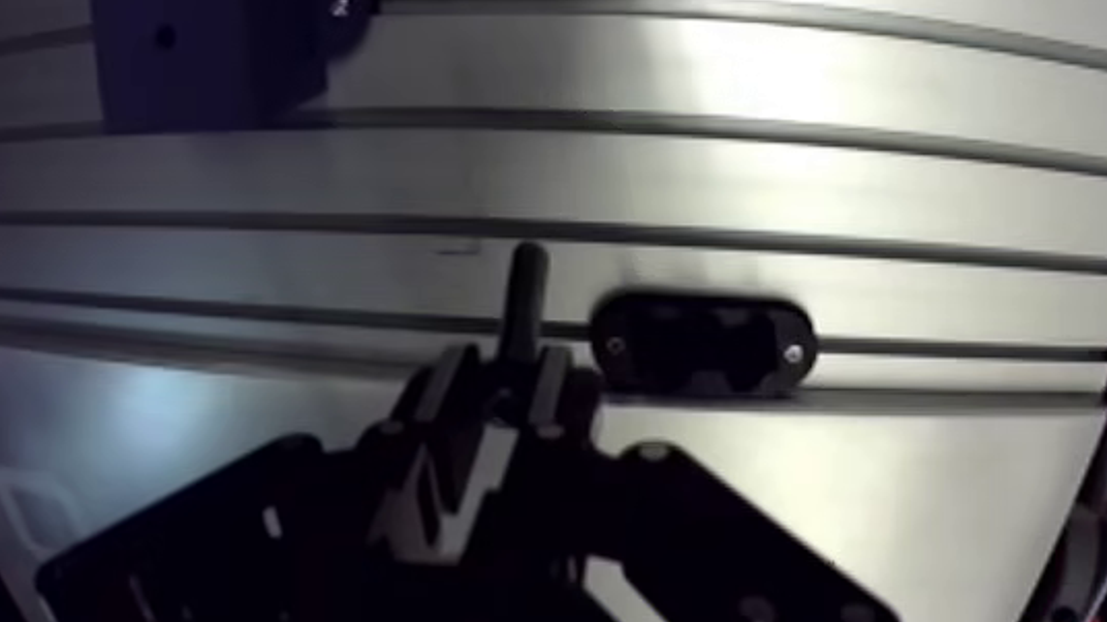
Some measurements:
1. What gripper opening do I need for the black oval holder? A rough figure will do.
approx. 5 centimetres
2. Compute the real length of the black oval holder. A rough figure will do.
approx. 10 centimetres
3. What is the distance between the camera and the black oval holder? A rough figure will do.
approx. 35 centimetres
